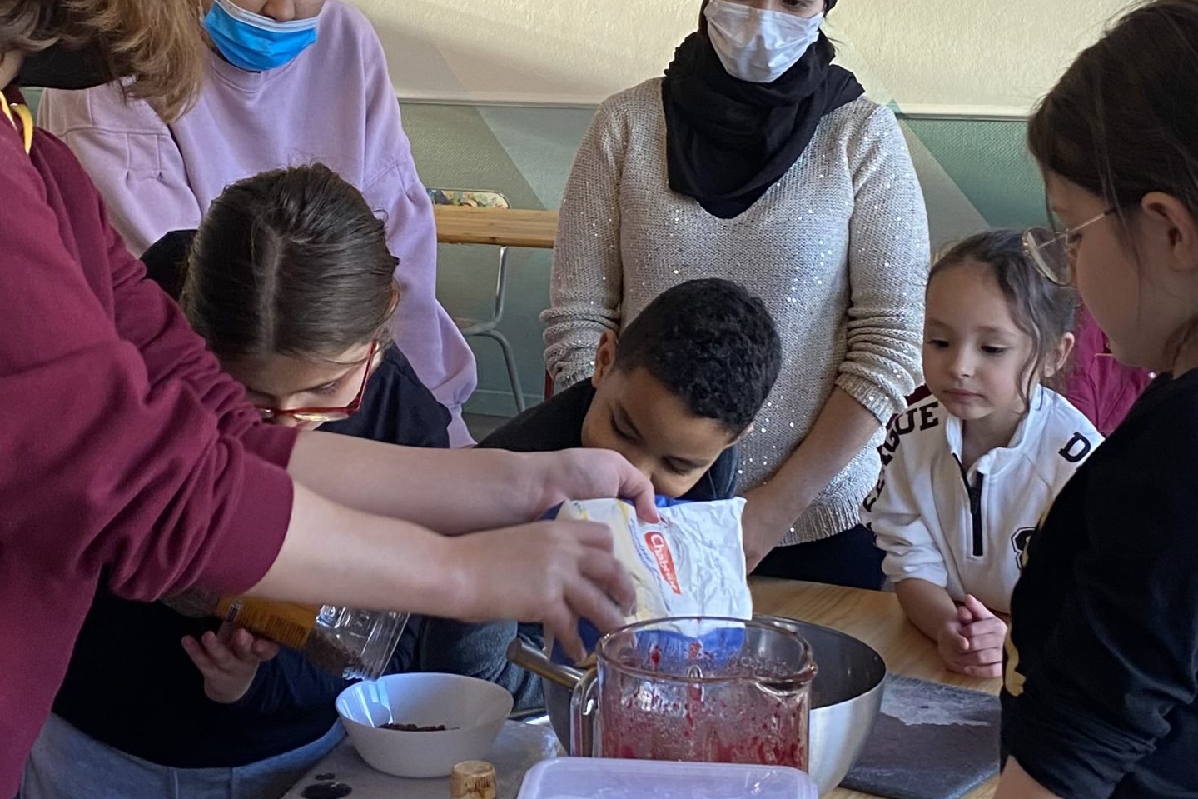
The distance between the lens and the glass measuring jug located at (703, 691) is 169.6 cm.
